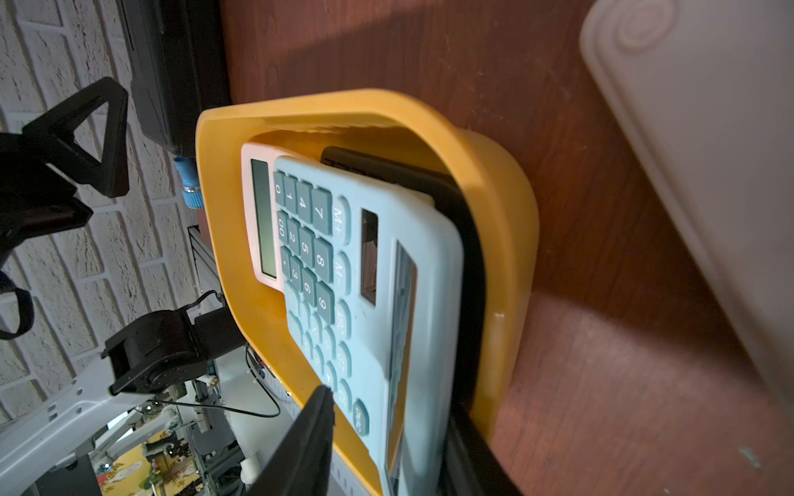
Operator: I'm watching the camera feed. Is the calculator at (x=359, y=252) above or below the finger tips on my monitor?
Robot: Above
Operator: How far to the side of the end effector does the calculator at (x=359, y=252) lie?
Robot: Left by 0.009m
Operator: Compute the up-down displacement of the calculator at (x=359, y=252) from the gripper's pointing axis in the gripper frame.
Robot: Up by 0.040m
